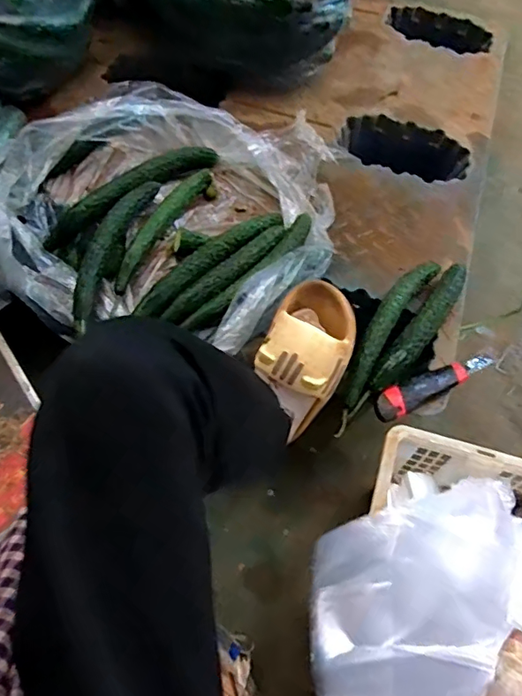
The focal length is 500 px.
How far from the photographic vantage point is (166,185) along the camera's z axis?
2.764 feet

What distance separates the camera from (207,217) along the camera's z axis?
829 mm

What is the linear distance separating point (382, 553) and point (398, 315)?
33.1cm

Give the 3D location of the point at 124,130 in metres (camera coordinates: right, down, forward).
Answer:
(-0.220, -0.350, 0.810)

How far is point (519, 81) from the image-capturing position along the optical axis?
120.2cm

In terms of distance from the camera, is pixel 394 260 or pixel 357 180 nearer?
pixel 394 260

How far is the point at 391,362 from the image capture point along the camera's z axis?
66.7 cm

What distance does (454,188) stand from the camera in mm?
884

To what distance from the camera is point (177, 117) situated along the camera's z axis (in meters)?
0.867

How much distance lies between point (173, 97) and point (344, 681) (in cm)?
88.4

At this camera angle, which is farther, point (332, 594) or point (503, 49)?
point (503, 49)

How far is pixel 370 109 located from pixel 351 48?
213 millimetres

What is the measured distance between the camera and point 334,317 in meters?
0.644

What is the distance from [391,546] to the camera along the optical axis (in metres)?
0.517

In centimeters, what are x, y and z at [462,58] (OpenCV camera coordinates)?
(43.4, -62.3, 108.9)

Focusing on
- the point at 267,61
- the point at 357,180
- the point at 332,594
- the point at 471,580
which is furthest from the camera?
the point at 267,61

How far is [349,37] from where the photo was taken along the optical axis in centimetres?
109.5

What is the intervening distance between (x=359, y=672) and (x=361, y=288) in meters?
0.491

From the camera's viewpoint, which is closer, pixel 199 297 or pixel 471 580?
pixel 471 580

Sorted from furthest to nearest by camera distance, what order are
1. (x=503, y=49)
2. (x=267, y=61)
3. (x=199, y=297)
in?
(x=503, y=49) → (x=267, y=61) → (x=199, y=297)

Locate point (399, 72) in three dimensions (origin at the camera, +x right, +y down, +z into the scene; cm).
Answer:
(28.8, -57.1, 104.9)

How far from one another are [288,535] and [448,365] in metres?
0.327

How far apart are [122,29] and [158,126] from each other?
43.1 centimetres
